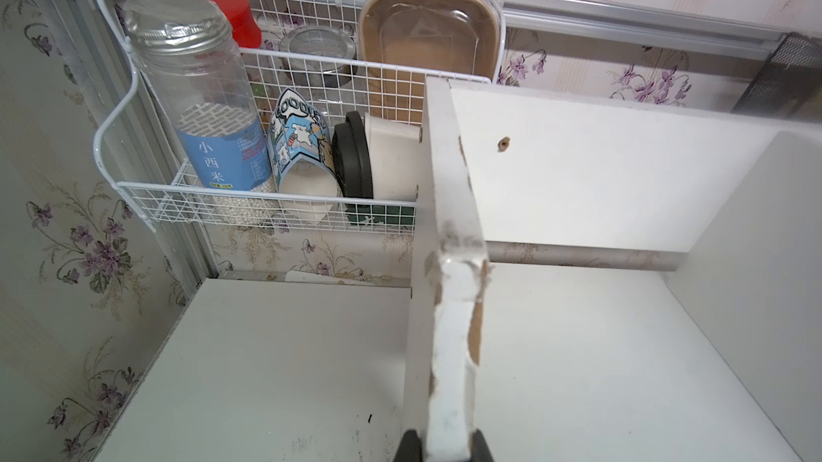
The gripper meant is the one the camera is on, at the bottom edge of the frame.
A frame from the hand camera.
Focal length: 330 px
Query: Please estimate the fingertips' distance from the bookshelf near (616,374).
Result: The distance from the fingertips to the bookshelf near (616,374) is 127 millimeters.
